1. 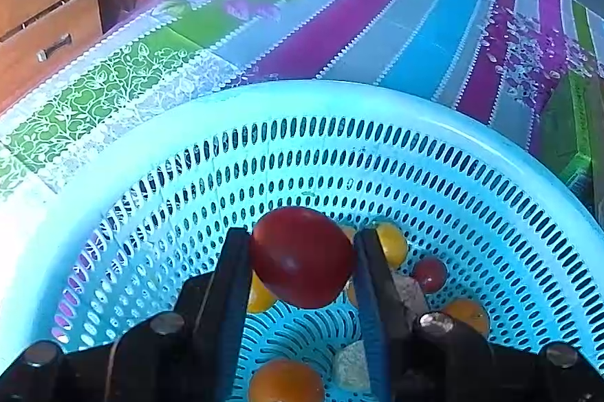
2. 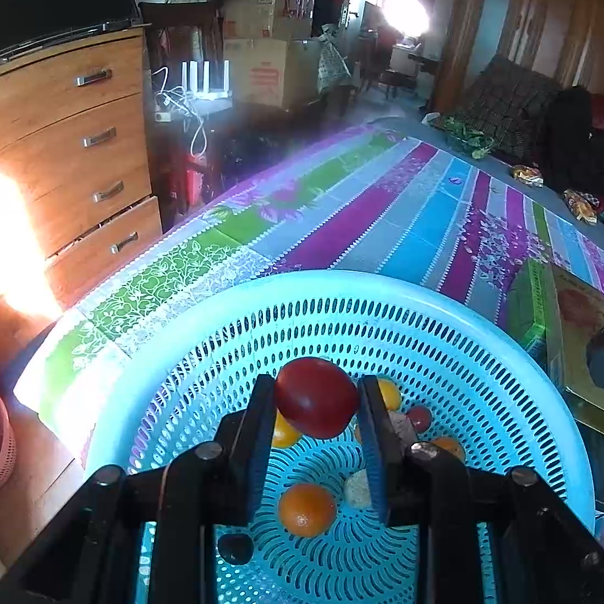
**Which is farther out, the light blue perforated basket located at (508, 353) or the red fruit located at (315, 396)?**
It would be the light blue perforated basket.

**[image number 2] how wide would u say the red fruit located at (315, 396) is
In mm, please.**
That'd be about 30 mm.

